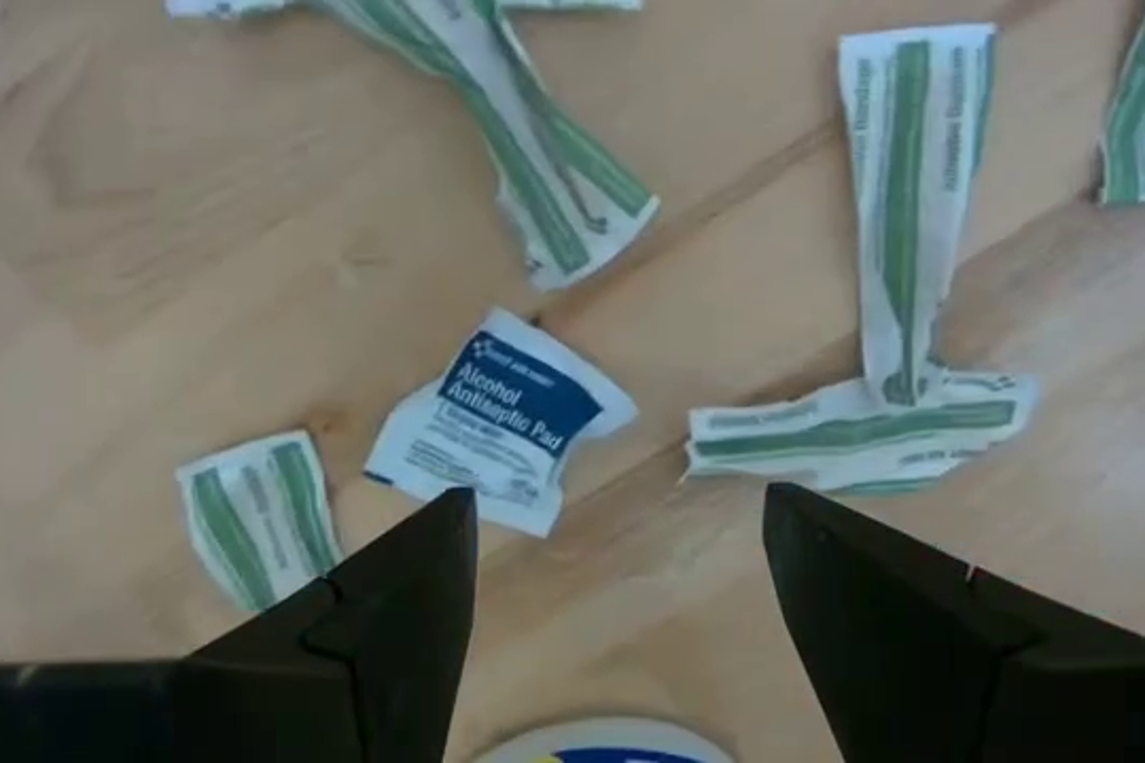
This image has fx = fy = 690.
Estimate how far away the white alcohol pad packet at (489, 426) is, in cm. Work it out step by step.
Physical size ≈ 3.9 cm
Endpoints: (432, 384), (561, 480)
Size in the image = √((561 − 432)² + (480 − 384)²) = 161 px
Depth = focal length × physical size ÷ size in the image = 690 × 3.9 ÷ 161 = 16.7 cm
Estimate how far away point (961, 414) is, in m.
0.168
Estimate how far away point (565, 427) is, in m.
0.164
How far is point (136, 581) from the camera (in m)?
0.171
